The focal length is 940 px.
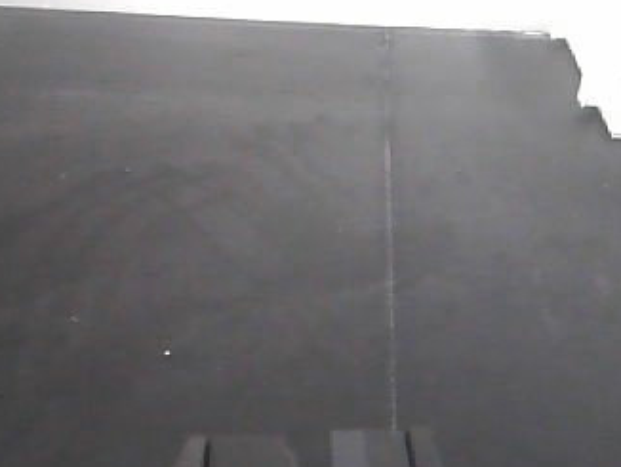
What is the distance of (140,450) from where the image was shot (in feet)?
1.102

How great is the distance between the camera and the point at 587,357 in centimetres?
39.1

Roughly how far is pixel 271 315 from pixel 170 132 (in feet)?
0.669

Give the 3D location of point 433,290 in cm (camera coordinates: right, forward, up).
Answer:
(5.7, 43.2, -2.7)

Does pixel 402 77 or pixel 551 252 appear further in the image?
pixel 402 77

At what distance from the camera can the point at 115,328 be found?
1.308 feet

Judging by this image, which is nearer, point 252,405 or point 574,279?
point 252,405

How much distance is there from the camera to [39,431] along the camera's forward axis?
1.122 ft

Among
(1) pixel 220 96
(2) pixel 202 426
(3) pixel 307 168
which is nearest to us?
(2) pixel 202 426

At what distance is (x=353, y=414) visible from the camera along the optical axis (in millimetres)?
356

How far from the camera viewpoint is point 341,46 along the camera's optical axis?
0.716 metres

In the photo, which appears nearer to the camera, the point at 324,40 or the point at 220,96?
the point at 220,96

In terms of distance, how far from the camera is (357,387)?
370 mm

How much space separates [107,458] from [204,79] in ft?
1.212

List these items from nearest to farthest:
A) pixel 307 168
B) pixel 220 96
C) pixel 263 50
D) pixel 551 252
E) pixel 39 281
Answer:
1. pixel 39 281
2. pixel 551 252
3. pixel 307 168
4. pixel 220 96
5. pixel 263 50

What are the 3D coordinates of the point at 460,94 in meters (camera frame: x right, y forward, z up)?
(0.101, 0.640, 0.094)

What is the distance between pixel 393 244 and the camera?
466 mm

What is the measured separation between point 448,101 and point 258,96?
0.415 feet

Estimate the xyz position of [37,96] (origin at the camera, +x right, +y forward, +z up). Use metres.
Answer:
(-0.179, 0.619, 0.090)

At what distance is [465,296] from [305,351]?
3.35 inches

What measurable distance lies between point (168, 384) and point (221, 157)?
20.5 cm

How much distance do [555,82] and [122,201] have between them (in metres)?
0.325

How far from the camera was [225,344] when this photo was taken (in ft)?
1.289
